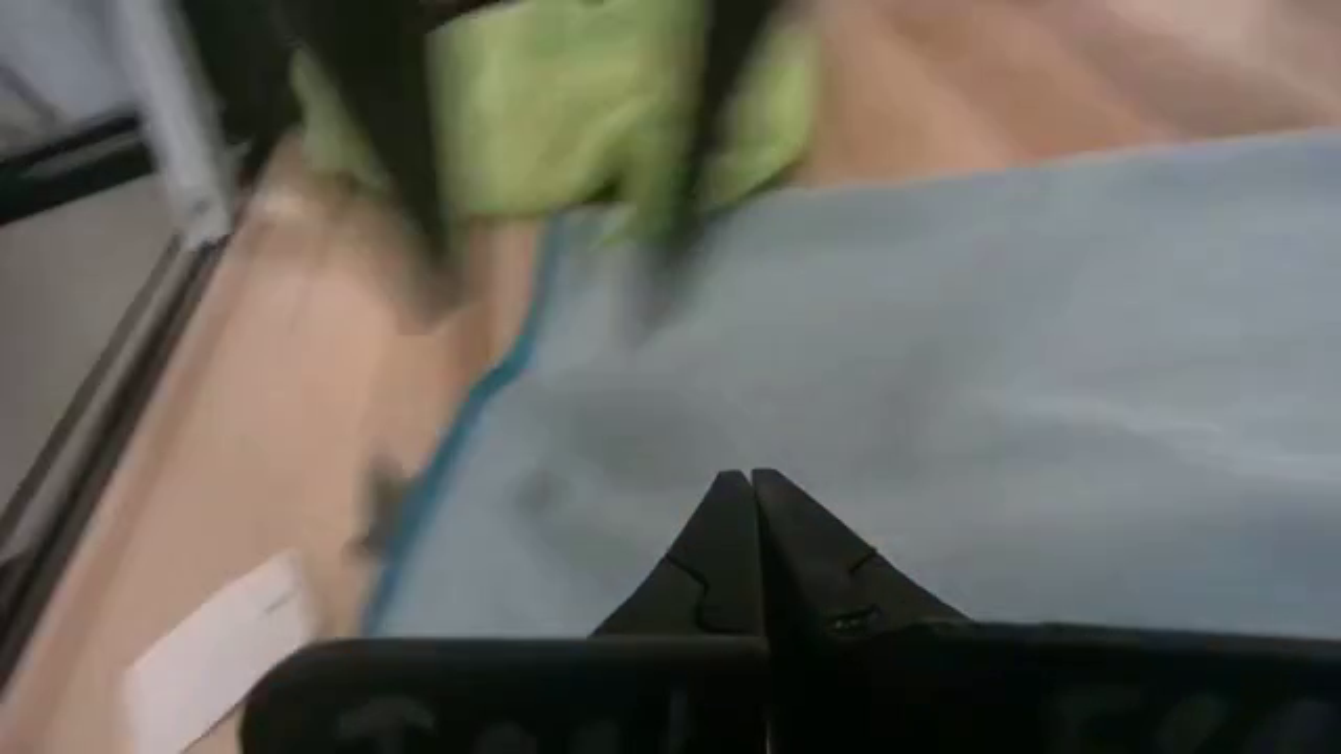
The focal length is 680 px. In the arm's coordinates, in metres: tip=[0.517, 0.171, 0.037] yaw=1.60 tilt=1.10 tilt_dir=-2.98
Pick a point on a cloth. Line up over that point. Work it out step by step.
Cloth: pixel (1017, 352)
Going straight down, the gripper lands at: (777, 614)
Error right in the image ~ 0.067 m
Error up in the image ~ 0.061 m
Image right, in the arm's axes = (cos(yaw), sin(yaw)) = (cos(1.60), sin(1.60)) = (-0.029, 1.000)
Image up, in the arm's axes = (-sin(yaw), cos(yaw)) = (-1.000, -0.029)
Move = error right * image right + error up * image up = 0.067 * (-0.029, 1.000) + 0.061 * (-1.000, -0.029) = (-0.063, 0.065) m
Target = tip + move = (0.517, 0.171) + (-0.063, 0.065) = (0.454, 0.236) m
Length of the move = sqrt((-0.063)**2 + 0.065**2) = 0.091 m
Lined up already (within 0.02 m)? 0.091 >= 0.02, so no
